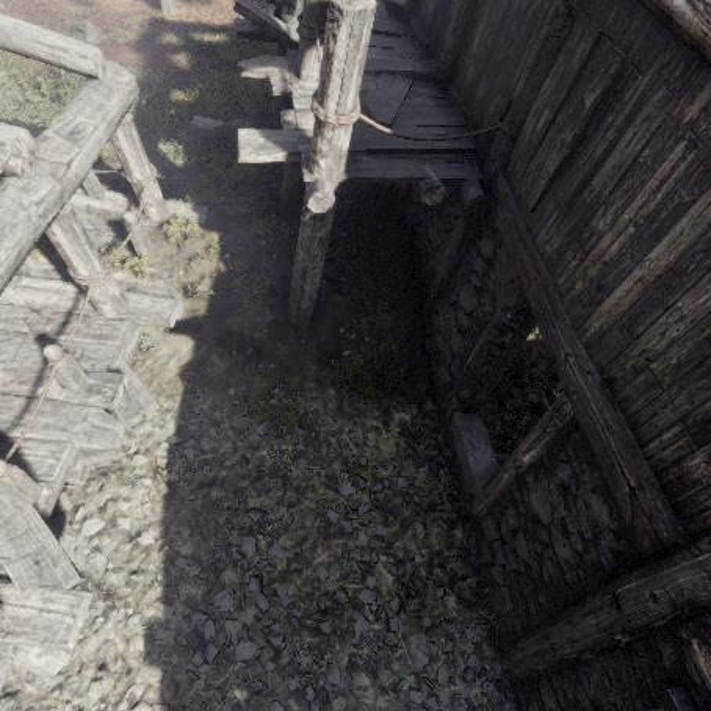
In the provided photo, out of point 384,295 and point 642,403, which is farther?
point 384,295

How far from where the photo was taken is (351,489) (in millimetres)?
7354

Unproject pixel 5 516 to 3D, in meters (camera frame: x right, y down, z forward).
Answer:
(-3.68, 1.69, 5.20)

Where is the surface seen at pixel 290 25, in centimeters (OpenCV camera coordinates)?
(-107, -539, 828)

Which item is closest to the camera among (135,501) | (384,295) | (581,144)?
(581,144)

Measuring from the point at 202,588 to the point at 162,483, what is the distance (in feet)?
5.04

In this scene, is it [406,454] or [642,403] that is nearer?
[642,403]

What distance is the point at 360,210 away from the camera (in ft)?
31.0

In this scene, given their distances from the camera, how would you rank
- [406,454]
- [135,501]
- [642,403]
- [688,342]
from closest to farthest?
[688,342]
[642,403]
[135,501]
[406,454]

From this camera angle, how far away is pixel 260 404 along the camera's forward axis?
7541 mm

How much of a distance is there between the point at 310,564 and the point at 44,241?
6704 millimetres

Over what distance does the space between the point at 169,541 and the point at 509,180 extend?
247 inches

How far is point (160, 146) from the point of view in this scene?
420 inches

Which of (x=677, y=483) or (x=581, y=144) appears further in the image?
(x=581, y=144)

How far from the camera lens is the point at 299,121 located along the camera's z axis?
6.61 metres

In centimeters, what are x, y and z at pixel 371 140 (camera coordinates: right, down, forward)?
(21, -274, 644)

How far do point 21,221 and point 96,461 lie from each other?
3.03 metres

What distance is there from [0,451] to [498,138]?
22.6 ft

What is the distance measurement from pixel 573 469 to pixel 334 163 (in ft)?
13.6

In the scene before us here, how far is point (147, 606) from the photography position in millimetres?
6219

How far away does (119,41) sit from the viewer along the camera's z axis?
14242mm

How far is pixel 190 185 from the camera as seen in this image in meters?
9.44

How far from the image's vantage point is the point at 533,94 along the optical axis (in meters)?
5.37
